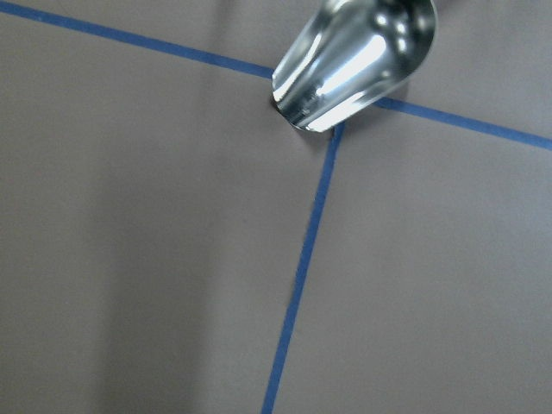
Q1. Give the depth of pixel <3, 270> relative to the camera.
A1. approx. 36.2 centimetres

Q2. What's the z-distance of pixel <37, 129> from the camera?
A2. approx. 36.2 centimetres

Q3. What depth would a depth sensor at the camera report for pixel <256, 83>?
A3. approx. 36.8 centimetres

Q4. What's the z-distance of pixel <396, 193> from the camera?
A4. approx. 37.3 centimetres

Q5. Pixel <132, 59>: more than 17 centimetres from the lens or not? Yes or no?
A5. yes

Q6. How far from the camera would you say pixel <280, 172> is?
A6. approx. 37.0 centimetres

